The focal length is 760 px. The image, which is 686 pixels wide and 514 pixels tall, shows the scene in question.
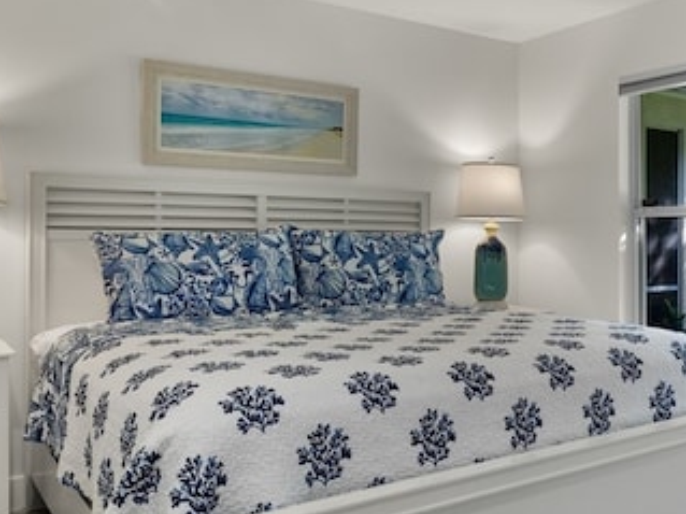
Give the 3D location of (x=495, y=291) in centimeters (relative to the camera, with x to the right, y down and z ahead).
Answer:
(89, 20, 435)

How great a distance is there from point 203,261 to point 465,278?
1.86 m

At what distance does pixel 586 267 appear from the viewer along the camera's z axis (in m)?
4.36

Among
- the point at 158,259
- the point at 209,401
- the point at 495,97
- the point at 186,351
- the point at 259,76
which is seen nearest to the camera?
the point at 209,401

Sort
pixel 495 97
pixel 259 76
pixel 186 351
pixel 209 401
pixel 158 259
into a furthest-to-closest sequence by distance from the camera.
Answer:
1. pixel 495 97
2. pixel 259 76
3. pixel 158 259
4. pixel 186 351
5. pixel 209 401

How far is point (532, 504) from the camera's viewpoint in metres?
1.98

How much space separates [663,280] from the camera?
163 inches

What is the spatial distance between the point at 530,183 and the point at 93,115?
257 cm

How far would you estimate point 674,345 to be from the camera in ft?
7.98

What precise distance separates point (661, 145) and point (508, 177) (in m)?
0.89

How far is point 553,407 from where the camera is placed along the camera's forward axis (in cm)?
209

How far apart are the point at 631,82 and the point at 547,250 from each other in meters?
1.16

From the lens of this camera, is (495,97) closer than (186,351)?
No

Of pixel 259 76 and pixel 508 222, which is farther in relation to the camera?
pixel 508 222

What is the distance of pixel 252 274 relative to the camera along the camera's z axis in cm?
337

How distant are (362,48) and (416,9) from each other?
14.6 inches

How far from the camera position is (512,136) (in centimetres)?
484

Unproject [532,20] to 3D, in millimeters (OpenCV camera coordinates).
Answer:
(1115, -1399, 4349)

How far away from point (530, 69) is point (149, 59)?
2.36 m

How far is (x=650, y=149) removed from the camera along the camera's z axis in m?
4.16

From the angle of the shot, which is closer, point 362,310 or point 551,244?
point 362,310

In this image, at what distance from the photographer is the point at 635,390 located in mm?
2251

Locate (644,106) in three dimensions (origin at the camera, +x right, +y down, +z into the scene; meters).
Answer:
(1.73, -0.87, 4.15)
